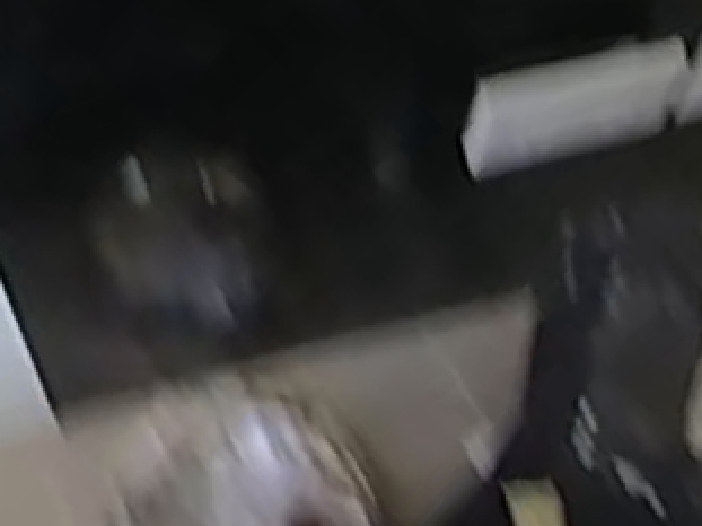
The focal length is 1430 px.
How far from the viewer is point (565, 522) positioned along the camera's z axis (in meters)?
0.74

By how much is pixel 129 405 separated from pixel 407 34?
317 millimetres

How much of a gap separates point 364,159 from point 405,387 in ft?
0.55

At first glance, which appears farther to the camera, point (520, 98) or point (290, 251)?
point (290, 251)

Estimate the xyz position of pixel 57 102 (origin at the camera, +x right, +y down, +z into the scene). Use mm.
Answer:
(-202, -110, 996)

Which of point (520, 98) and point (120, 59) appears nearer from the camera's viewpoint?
point (520, 98)

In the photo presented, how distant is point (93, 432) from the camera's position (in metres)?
0.96

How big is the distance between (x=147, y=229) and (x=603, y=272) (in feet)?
1.23

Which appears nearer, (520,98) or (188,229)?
(520,98)

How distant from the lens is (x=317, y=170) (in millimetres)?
1021

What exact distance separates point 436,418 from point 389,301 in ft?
0.30

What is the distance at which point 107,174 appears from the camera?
1014mm

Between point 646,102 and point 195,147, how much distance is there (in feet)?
1.13

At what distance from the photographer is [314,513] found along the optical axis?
1.01 metres

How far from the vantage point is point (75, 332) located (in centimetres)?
98.1

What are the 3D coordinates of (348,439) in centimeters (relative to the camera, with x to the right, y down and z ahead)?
(-0.2, 12.7, 102.7)

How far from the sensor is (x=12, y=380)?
0.94 metres

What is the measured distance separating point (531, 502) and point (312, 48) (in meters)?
0.39

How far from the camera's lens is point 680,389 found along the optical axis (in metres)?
0.76

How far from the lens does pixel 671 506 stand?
2.423 ft

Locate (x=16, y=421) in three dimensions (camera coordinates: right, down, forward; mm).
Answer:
(-218, 103, 933)
